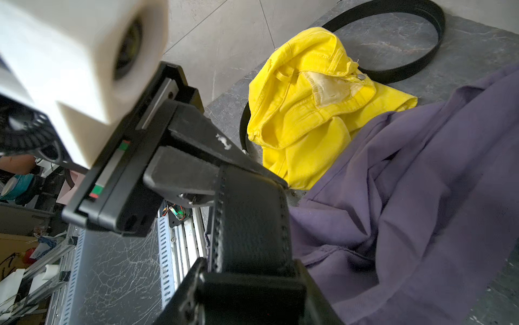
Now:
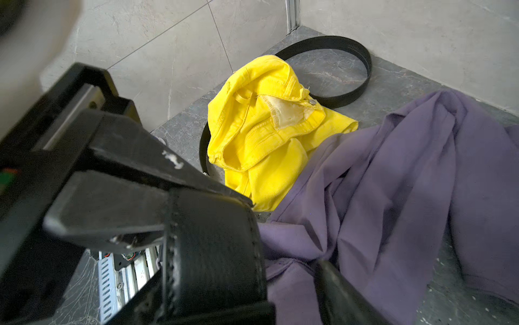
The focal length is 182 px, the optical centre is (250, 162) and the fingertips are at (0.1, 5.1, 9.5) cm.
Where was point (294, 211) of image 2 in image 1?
[332, 191]
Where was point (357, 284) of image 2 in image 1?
[400, 273]
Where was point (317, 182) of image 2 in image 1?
[359, 163]
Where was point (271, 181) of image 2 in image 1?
[308, 160]
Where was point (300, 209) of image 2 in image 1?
[339, 189]
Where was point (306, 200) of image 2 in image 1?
[345, 181]
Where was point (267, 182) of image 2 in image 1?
[304, 161]
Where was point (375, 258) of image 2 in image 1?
[422, 247]
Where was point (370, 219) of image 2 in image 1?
[421, 206]
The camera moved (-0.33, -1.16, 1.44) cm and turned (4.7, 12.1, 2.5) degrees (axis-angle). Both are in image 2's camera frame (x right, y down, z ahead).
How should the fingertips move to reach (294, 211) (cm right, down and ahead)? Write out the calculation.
Same point in image 1: (332, 191)
Lens distortion: small, but non-square pixels can throw off triangulation
Depth by eye ≈ 33.6 cm
Right of the camera ≈ 8.2 cm
Down from the camera ≈ 8.4 cm
Offset = (right, down, depth) − fingertips = (8.2, 8.4, 33.6) − (0.1, 5.1, 9.5) = (8.1, 3.3, 24.1) cm
Between the fingers? no
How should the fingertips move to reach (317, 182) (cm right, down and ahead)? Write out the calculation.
Same point in image 1: (359, 163)
Lens distortion: small
Without the rotation = (359, 163) rotated by (-4.7, -12.1, -2.5) degrees = (312, 174)
Disparity in y = 174 − 182 = -8 px, too small to triangulate
Depth by eye ≈ 32.5 cm
Right of the camera ≈ 12.0 cm
Down from the camera ≈ 3.3 cm
Offset = (right, down, depth) − fingertips = (12.0, 3.3, 32.5) − (0.1, 5.1, 9.5) = (11.9, -1.8, 23.0) cm
Between the fingers? no
